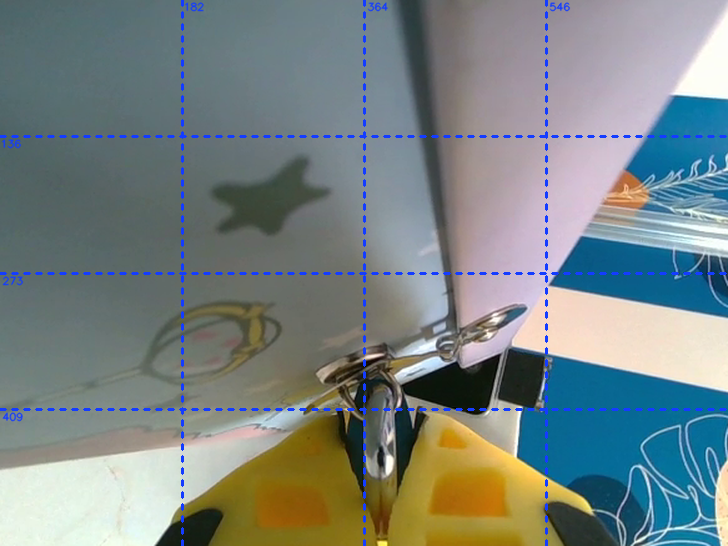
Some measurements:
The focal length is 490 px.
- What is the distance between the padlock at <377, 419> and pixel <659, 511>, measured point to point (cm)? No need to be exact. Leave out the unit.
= 74
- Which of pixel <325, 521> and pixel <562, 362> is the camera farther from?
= pixel <562, 362>
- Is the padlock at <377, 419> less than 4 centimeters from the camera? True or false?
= false
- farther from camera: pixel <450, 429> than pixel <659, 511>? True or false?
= false
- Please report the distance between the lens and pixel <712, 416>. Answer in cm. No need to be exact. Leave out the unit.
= 67
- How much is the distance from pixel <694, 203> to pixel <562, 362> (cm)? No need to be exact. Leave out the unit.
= 31
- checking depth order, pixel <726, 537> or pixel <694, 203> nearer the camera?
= pixel <726, 537>
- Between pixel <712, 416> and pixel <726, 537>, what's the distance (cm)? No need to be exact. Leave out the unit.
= 15
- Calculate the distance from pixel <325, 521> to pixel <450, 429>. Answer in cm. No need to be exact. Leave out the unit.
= 3
